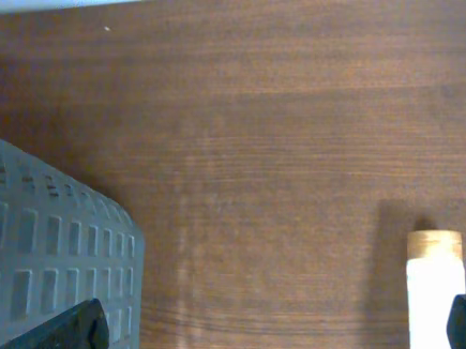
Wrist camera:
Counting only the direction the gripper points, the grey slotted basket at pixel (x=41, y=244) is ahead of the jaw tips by 112 millimeters.
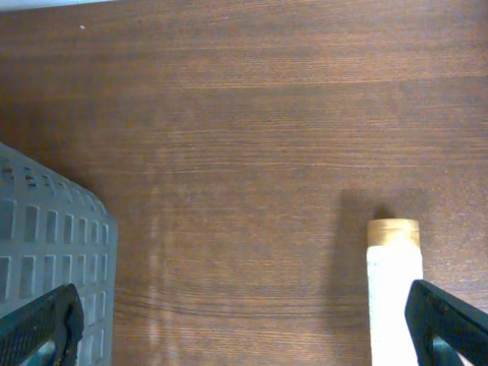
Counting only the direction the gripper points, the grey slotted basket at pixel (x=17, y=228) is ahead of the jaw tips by 111 millimeters.
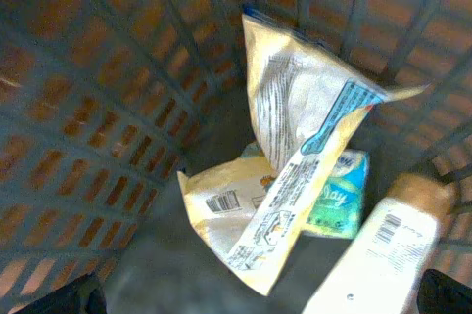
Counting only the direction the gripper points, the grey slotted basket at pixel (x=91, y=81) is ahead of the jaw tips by 108 millimeters.
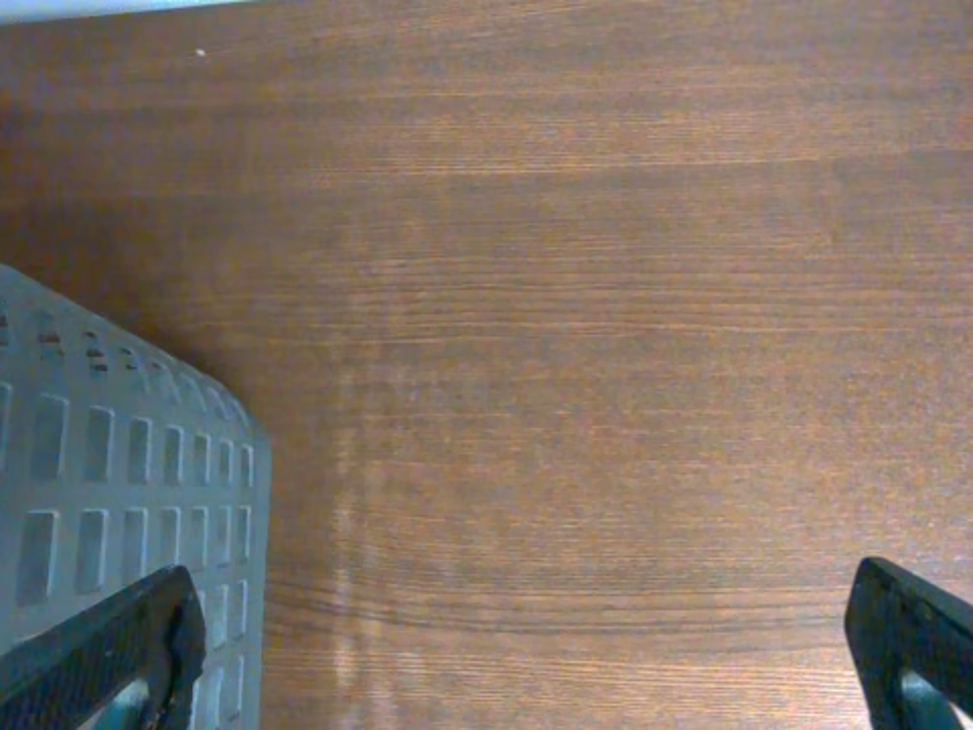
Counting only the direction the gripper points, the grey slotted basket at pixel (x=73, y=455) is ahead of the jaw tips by 112 millimeters.
